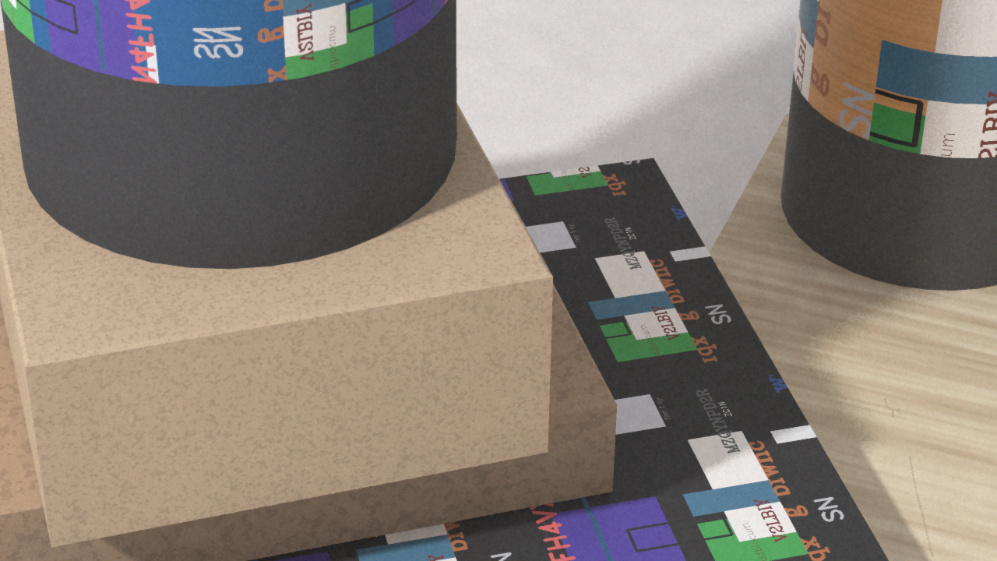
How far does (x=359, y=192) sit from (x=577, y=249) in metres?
0.137

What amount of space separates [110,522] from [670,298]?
164 mm

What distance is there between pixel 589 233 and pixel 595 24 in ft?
0.463

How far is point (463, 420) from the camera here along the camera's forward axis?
431 millimetres

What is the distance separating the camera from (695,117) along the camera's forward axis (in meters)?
0.633

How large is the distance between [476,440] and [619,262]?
11.7 cm

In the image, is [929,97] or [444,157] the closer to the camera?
[444,157]

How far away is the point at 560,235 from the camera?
1.807 feet

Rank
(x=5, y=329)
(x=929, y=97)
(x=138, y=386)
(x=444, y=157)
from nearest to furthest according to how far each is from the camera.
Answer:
(x=138, y=386) < (x=444, y=157) < (x=5, y=329) < (x=929, y=97)

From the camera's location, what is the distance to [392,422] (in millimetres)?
426

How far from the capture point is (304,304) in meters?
0.408

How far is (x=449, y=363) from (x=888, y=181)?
0.556 feet

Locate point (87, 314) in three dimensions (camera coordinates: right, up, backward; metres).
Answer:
(-0.075, -0.006, -0.405)

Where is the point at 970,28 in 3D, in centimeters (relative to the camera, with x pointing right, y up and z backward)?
(11.1, 5.9, -51.8)

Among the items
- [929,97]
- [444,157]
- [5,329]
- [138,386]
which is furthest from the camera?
[929,97]

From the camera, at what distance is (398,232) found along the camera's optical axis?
1.402 ft

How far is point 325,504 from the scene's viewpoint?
451mm

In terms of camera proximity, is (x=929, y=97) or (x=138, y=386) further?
(x=929, y=97)

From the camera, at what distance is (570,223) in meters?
0.555

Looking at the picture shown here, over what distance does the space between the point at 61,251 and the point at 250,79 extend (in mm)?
57

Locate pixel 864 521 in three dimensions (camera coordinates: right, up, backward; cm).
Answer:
(7.7, -5.1, -46.6)

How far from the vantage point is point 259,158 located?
0.404 meters

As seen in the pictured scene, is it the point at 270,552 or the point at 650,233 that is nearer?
the point at 270,552
